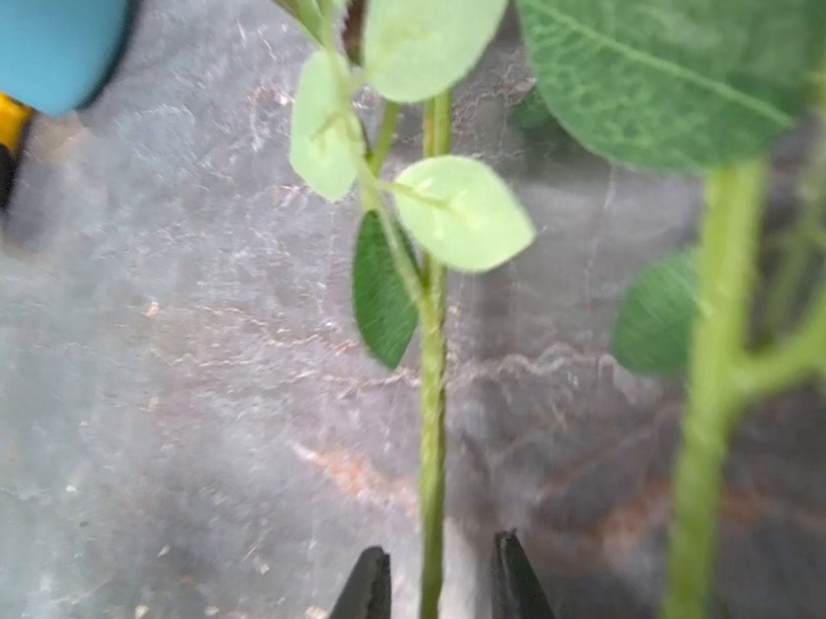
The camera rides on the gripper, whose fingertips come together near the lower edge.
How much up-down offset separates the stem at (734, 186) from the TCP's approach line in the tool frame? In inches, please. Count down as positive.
-3.0

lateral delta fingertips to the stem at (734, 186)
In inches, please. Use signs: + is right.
+1.5

